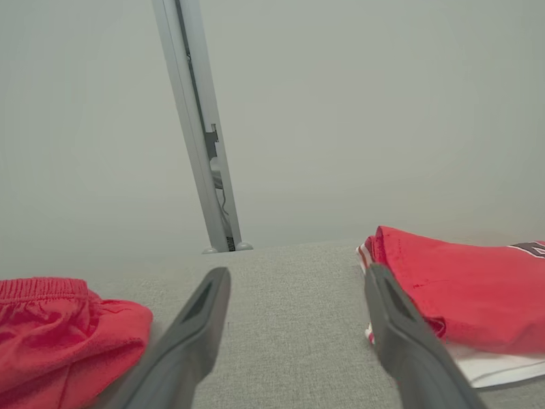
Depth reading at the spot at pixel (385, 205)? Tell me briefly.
Estimated at 713 millimetres.

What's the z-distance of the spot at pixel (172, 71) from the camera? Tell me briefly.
641 millimetres, roughly.

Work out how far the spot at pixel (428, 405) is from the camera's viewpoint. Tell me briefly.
Depth: 59 millimetres.

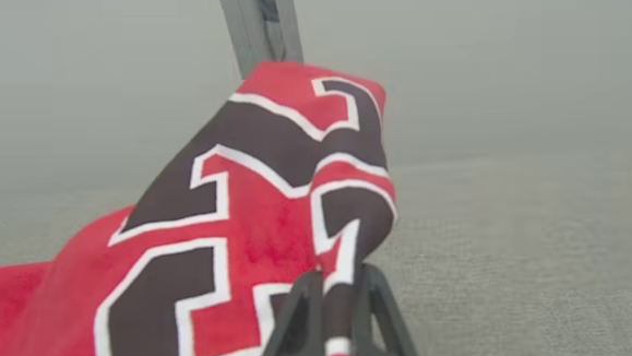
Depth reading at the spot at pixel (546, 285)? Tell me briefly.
Estimated at 226 millimetres.

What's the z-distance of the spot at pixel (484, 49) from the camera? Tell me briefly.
551 millimetres, roughly.

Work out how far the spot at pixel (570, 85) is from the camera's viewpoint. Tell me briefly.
Depth: 558 millimetres.

